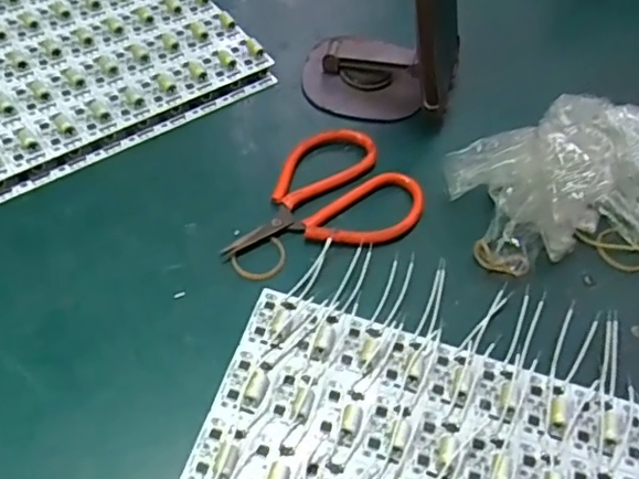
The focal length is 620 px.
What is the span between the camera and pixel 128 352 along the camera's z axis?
11.51 inches

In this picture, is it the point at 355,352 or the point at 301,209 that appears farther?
the point at 301,209

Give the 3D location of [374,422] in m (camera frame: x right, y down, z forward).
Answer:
(0.025, 0.083, 0.281)

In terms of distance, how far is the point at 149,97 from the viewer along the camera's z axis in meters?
0.377

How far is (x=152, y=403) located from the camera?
28.0 centimetres

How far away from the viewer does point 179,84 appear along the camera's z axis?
0.389 m

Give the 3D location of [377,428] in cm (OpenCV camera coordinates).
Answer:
(2.6, 8.6, 28.0)

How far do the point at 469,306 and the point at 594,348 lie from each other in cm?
6.2

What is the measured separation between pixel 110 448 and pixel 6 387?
5.8 cm

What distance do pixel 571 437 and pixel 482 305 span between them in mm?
73

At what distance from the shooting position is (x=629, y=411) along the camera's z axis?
0.290 m

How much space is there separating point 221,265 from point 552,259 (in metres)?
0.181

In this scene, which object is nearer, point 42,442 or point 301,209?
point 42,442

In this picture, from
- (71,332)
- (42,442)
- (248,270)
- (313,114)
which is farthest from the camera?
(313,114)

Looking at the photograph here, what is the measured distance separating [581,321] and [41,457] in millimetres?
262

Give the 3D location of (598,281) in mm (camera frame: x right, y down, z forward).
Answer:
(149, 23, 335)

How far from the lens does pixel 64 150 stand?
351 millimetres

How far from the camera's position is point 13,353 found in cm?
28.5

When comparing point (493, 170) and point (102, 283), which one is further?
point (493, 170)

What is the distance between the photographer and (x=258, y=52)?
0.407 meters

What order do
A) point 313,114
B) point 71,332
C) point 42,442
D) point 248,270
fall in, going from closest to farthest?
point 42,442
point 71,332
point 248,270
point 313,114

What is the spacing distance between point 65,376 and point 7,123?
6.45 inches

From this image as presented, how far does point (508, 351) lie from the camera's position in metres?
0.306
